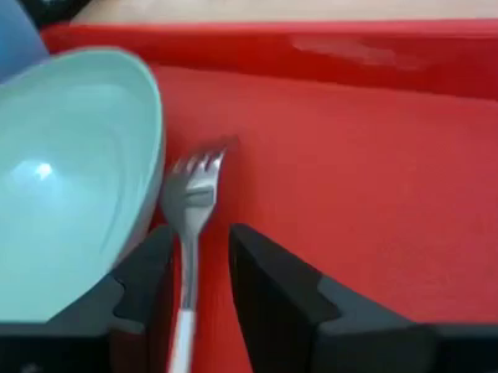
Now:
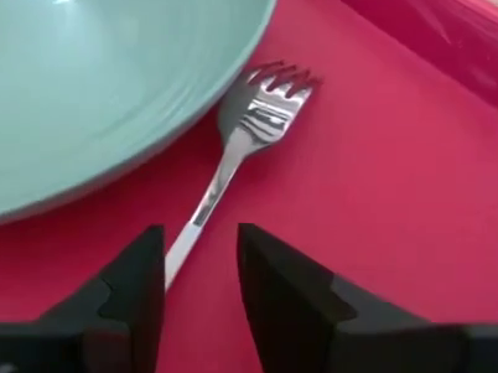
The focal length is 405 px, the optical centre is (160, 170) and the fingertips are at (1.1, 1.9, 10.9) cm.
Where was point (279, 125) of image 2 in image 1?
[215, 190]
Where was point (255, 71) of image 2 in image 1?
[178, 158]
